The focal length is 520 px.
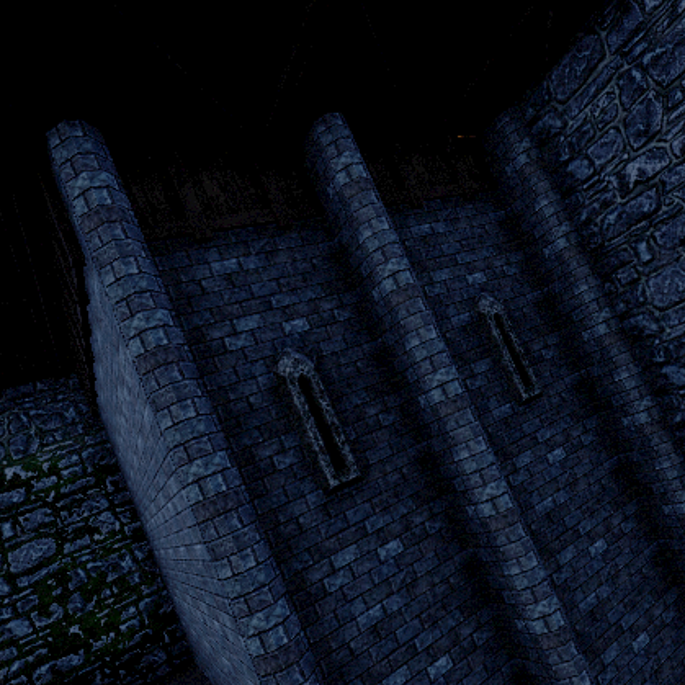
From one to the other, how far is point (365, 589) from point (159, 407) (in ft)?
10.1

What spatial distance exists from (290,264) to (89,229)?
2.37 m

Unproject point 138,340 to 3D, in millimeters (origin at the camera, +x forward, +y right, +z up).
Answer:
(5177, -1916, -13)

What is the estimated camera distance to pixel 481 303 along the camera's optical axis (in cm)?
800

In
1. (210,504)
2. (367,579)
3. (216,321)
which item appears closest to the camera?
(210,504)

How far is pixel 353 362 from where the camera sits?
6842mm

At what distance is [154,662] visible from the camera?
424 inches

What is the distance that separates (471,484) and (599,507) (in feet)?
9.60

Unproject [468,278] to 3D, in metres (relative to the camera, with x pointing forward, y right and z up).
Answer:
(8.14, 1.98, 0.96)

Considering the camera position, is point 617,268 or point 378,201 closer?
point 378,201

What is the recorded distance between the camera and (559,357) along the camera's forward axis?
8336 millimetres

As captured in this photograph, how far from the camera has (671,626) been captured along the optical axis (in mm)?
7277

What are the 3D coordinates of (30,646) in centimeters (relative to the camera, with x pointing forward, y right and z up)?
(1018, -609, -599)

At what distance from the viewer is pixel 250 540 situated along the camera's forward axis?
188 inches

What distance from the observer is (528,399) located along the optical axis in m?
7.68

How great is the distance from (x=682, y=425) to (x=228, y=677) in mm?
7441

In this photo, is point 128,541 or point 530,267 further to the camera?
point 128,541

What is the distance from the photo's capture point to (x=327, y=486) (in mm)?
6020

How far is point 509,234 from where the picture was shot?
885 centimetres

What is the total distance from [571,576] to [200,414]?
564 centimetres

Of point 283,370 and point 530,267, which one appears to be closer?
point 283,370

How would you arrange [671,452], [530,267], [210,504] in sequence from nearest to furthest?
[210,504] → [671,452] → [530,267]

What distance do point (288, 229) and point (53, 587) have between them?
9.01m
